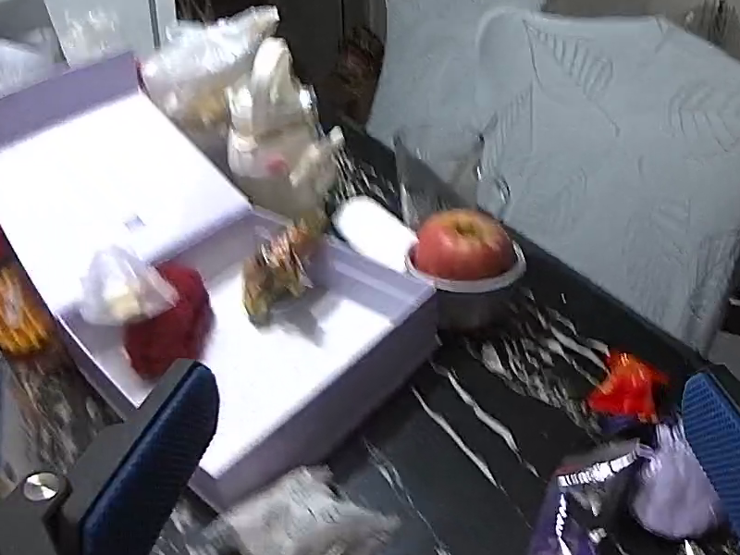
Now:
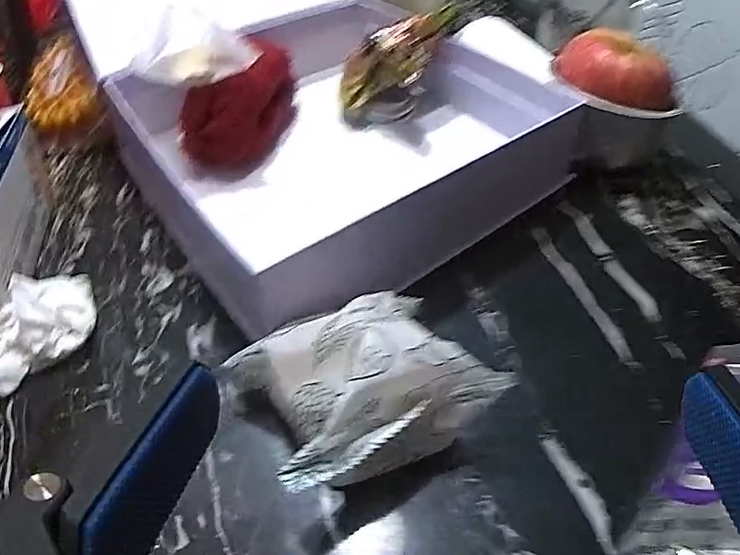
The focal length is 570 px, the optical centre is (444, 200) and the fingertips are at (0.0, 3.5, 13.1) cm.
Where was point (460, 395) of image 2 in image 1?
[364, 535]
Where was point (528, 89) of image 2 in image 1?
[393, 279]
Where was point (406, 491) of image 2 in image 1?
out of view
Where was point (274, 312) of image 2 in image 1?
[230, 492]
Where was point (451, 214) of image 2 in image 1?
[347, 398]
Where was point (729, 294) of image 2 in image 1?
[577, 412]
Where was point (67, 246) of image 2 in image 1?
[59, 456]
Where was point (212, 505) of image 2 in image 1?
out of view
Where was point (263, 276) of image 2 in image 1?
[217, 473]
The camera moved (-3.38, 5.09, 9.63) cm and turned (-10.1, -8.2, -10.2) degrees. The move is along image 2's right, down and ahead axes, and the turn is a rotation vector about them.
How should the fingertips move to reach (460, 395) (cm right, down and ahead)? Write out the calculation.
Match in image 1: (364, 535)
Lens distortion: too large to triangulate
Depth by eye ≈ 19.4 cm
Right of the camera ≈ 0.6 cm
Down from the camera ≈ 6.9 cm
Offset = (right, down, depth) - fingertips = (0.6, 6.9, 19.4) - (0.0, 3.5, 13.1) = (0.6, 3.4, 6.3) cm
Between the fingers? no
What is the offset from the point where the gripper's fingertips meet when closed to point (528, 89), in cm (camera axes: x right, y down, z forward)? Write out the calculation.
Match in image 1: (393, 279)
Lens distortion: small
With the camera's turn undone = (393, 279) rotated by (10.1, 8.2, 10.2) degrees = (470, 175)
Disparity in y = 175 - 89 = 86 px
Pixels from centre = 175 - 200 = -25 px
Depth = (focal length × move down - pixels from centre × move ahead) / disparity = (570 × 5.09 - (-25) × 9.63) / 86 = (2901.3 - (-240.75)) / 86 = 3142.05 / 86 = 36.5 cm
Right of the camera ≈ 5.5 cm
Down from the camera ≈ -7.3 cm
Offset = (right, down, depth) - fingertips = (5.5, -7.3, 36.5) - (0.0, 3.5, 13.1) = (5.5, -10.8, 23.4) cm
Between the fingers? no
